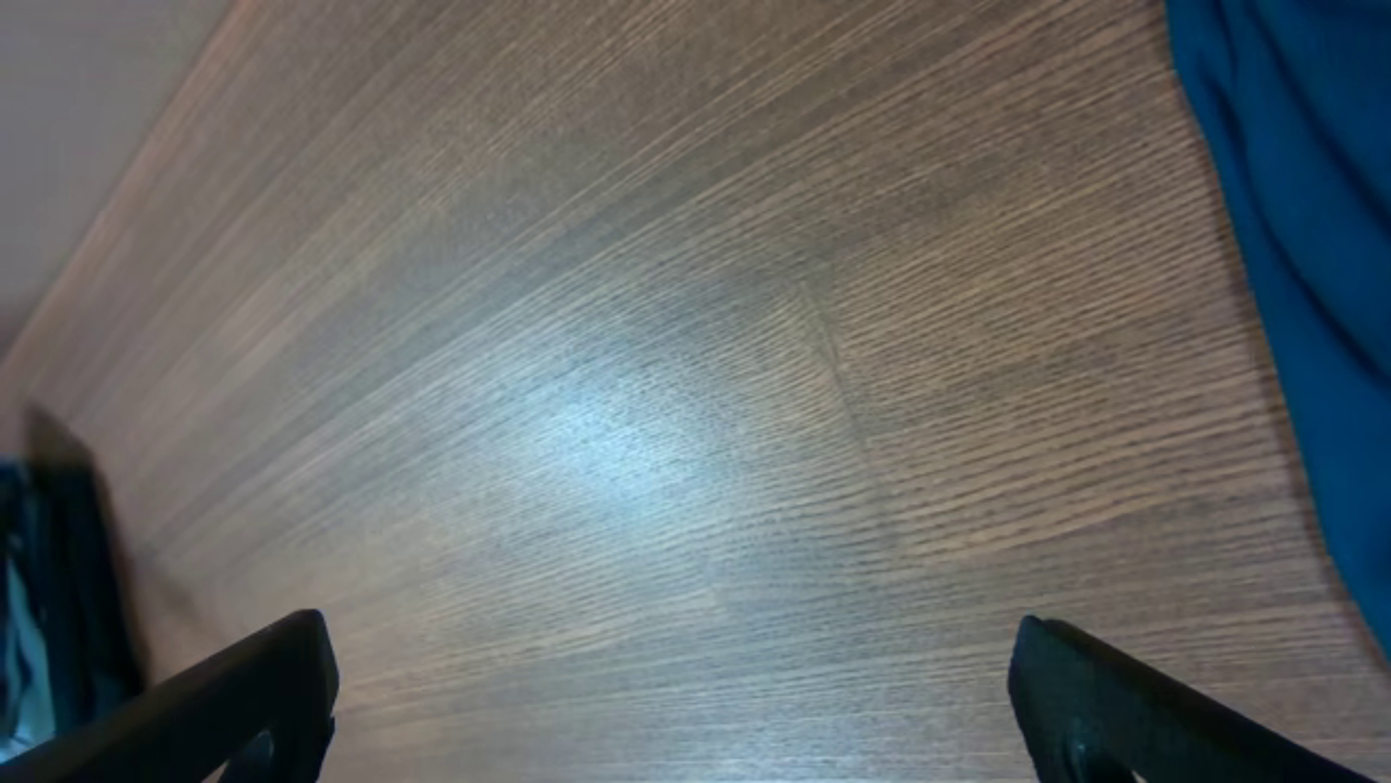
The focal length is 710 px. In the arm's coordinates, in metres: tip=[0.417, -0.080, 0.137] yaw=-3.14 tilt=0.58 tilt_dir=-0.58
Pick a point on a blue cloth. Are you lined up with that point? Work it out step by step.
Blue cloth: pixel (1283, 61)
Going straight down, the gripper lands at: (915, 452)
Gap right in the image ≈ 0.079 m
Gap up in the image ≈ 0.102 m
Image right, in the arm's axes = (cos(yaw), sin(yaw)) = (cos(-3.14), sin(-3.14)) = (-1.000, -0.002)
Image up, in the arm's axes = (-sin(yaw), cos(yaw)) = (0.002, -1.000)
Move = gap right × image right + gap up × image up = 0.079 × (-1.000, -0.002) + 0.102 × (0.002, -1.000) = (-0.079, -0.102) m
New position = tip + move = (0.417, -0.080) + (-0.079, -0.102) = (0.338, -0.182) m
Length of the move = √((-0.079)² + (-0.102)²) = 0.129 m
Lined up (within 0.02 m)? 0.129 ≥ 0.02, so no
